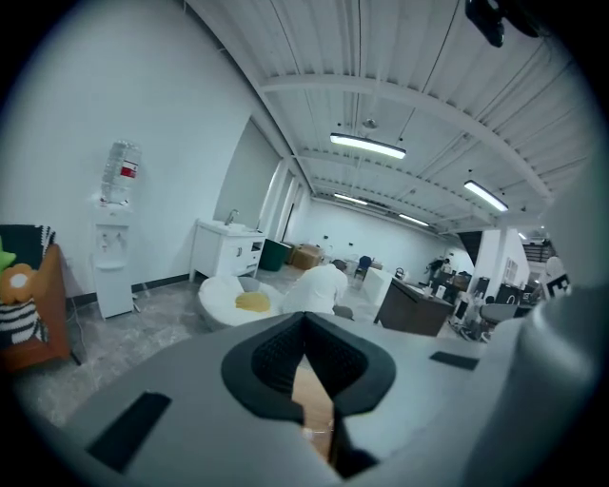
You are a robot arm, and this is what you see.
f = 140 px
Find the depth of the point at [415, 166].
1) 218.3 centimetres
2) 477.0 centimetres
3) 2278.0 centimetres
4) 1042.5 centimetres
1) 218.3 centimetres
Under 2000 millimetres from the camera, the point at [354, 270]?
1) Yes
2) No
2) No
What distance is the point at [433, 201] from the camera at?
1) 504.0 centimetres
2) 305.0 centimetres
2) 305.0 centimetres
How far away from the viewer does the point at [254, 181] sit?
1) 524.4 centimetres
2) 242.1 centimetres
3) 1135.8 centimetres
2) 242.1 centimetres
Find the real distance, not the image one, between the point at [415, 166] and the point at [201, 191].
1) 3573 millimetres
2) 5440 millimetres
1) 3573 millimetres
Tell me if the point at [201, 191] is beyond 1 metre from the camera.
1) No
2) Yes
2) Yes
